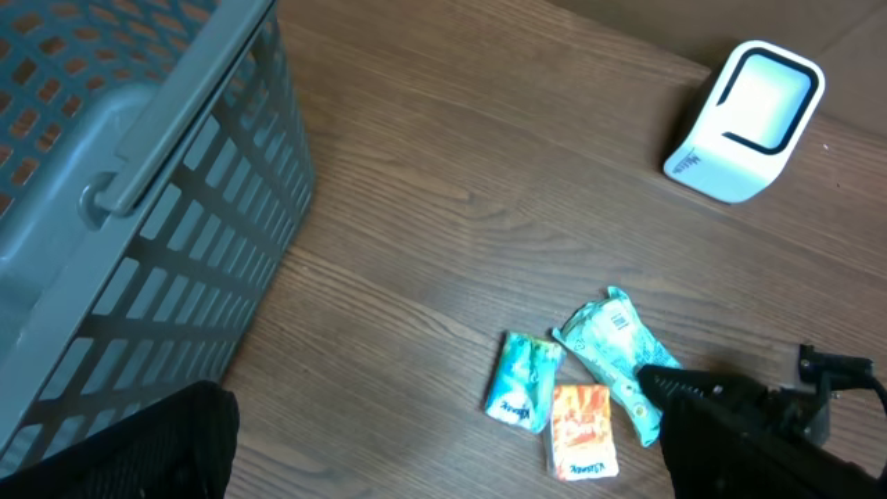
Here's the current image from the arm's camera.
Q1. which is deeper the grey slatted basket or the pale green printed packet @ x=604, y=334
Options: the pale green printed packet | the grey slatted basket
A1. the pale green printed packet

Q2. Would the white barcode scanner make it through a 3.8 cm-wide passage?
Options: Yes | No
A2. No

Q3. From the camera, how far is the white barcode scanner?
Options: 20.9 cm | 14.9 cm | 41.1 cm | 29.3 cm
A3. 41.1 cm

